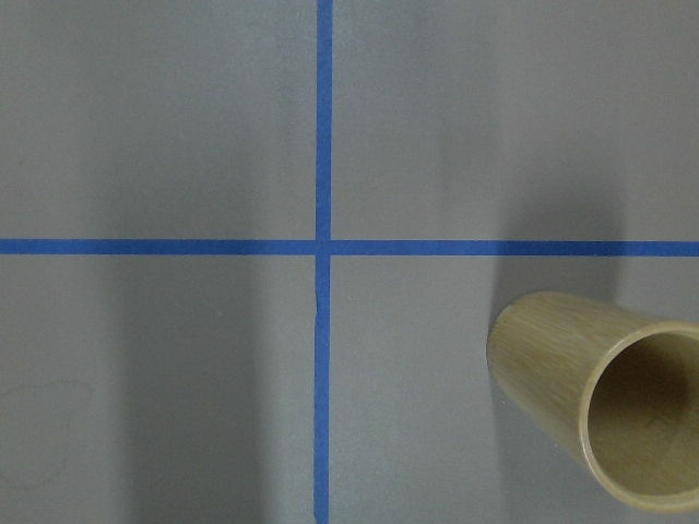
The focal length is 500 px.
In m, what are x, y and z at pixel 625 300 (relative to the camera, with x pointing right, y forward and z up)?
(0.183, 0.336, -0.027)

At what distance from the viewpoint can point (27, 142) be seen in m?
0.320

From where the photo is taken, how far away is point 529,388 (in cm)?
27.1

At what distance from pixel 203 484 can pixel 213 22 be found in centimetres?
30.0

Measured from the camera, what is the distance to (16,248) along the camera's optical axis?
0.322 meters

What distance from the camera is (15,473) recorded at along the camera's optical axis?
33.0 cm

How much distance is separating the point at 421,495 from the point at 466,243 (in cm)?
17.0

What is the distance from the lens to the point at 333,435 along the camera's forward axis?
33.4 cm

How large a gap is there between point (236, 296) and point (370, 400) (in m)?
0.112

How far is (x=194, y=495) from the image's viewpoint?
0.333 meters

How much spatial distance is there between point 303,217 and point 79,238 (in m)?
0.144

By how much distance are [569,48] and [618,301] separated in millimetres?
170

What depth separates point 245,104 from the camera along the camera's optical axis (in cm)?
32.3

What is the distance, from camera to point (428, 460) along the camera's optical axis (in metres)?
0.337

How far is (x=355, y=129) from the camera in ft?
1.070

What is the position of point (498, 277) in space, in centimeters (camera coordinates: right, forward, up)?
(9.7, 33.3, -1.1)

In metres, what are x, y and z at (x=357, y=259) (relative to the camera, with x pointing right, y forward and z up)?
(0.005, 0.330, 0.001)

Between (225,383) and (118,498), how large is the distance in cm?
10.4
